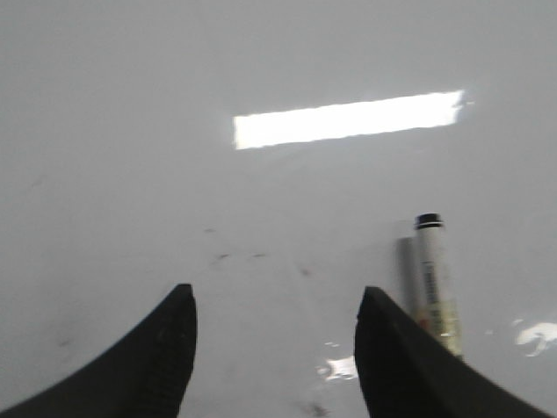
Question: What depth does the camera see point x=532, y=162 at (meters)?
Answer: 0.30 meters

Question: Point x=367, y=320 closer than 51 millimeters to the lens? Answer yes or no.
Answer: no

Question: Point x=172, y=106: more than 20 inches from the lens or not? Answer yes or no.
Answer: no

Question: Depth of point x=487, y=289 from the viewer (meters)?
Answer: 0.27 meters

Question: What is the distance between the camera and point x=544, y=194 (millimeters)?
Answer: 296 millimeters

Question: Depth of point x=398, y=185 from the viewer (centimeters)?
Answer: 28 centimeters

